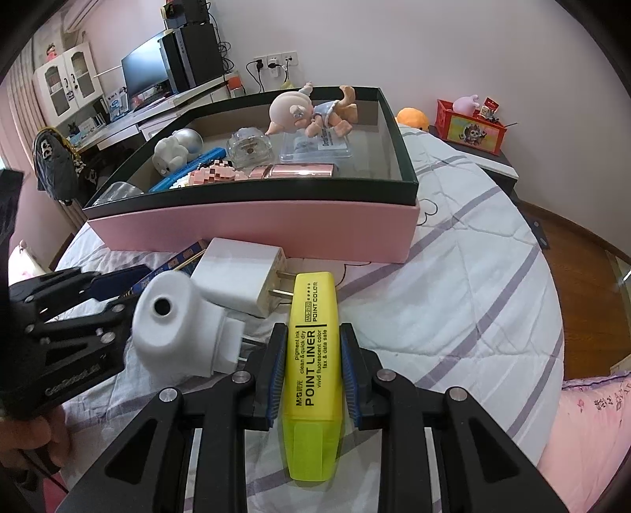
Depth-wise, which is further back, the striped cloth at (454,316) or the yellow highlighter at (314,367)? -> The striped cloth
Is the surface at (133,362) more remote from the camera than the surface at (400,90)? Write 1 for yes and 0 for no. -> 0
Next, the distance between the surface at (354,238) and the yellow highlighter at (314,367). Answer in cm. -> ~7.4cm
Farther one, the surface at (189,352) or the surface at (214,246)? -> The surface at (214,246)
At what distance from the camera does the pink box at (252,225) appear, in cm? -> ~13.9cm
